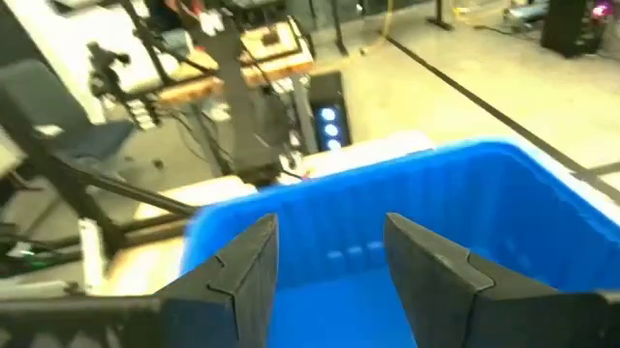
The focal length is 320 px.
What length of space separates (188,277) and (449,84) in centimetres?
314.3

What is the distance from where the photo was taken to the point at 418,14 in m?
4.597

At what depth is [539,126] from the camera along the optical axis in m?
2.081

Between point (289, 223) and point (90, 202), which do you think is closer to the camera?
point (289, 223)

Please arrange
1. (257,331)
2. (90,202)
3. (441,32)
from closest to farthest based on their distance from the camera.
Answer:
(257,331), (90,202), (441,32)

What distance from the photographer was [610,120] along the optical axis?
196.9cm

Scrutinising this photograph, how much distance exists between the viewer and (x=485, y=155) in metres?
0.413

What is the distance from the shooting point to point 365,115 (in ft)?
8.801

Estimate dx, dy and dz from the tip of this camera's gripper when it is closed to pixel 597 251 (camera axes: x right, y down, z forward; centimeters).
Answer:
(26.4, 5.8, 18.7)

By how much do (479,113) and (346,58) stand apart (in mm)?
2032

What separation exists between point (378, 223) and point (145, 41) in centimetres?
160.1

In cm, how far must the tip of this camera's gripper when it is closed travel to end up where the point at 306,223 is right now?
34.7

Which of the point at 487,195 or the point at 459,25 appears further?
the point at 459,25

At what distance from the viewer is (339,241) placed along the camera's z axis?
47.5 centimetres

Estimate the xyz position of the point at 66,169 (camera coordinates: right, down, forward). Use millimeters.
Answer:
(-448, -3, 579)

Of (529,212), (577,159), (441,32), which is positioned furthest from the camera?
(441,32)

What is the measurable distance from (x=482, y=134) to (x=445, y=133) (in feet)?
0.782

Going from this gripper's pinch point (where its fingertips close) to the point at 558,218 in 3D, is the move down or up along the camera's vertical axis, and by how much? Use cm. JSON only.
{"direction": "down", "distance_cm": 3.3}

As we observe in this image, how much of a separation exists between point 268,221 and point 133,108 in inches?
74.70

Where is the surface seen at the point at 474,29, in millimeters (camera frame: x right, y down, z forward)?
(2033, -1735, 3821)

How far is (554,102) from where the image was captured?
88.59 inches

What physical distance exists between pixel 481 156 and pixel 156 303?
0.455 m

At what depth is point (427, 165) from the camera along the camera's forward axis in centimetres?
41.9

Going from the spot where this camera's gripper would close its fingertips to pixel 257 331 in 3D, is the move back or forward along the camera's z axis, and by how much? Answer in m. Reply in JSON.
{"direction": "back", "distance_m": 0.035}

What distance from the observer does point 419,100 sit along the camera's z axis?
2697 mm

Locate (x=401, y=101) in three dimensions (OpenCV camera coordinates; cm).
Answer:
(81.2, -60.1, 273.3)

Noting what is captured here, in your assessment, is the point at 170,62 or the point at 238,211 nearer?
the point at 238,211
